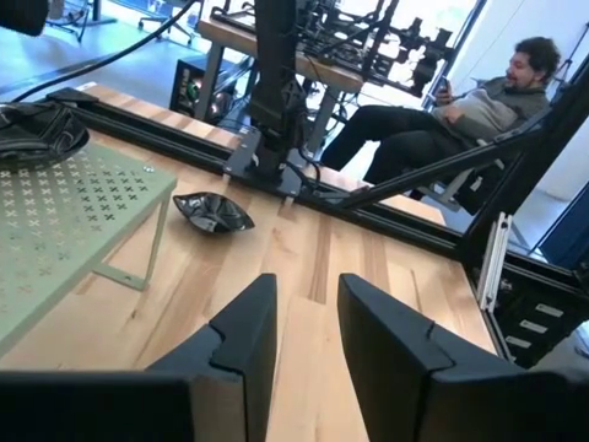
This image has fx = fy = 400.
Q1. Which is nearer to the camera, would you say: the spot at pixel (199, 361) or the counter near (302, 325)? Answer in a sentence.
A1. For the spot at pixel (199, 361) versus the counter near (302, 325), closer to the camera is the spot at pixel (199, 361).

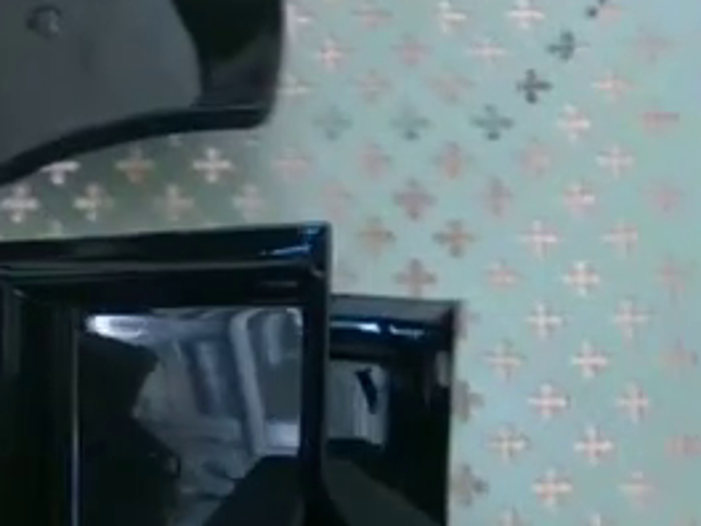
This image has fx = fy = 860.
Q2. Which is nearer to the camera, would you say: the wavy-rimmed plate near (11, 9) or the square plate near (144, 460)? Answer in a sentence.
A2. For the wavy-rimmed plate near (11, 9) versus the square plate near (144, 460), closer to the camera is the square plate.

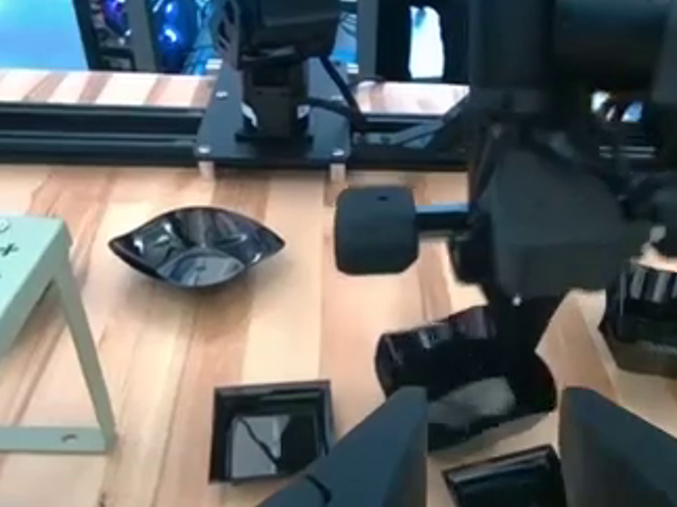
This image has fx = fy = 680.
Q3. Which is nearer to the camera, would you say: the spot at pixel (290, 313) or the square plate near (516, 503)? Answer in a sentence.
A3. For the spot at pixel (290, 313) versus the square plate near (516, 503), closer to the camera is the square plate near (516, 503).

